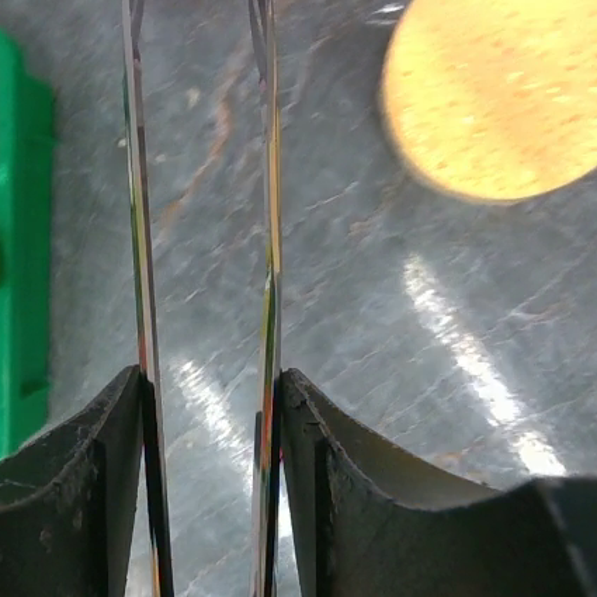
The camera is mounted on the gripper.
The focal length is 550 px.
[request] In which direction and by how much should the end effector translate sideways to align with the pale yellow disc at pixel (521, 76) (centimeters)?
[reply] right: 13.2 centimeters
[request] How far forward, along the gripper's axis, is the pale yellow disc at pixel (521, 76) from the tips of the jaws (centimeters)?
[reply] 14.1 centimeters
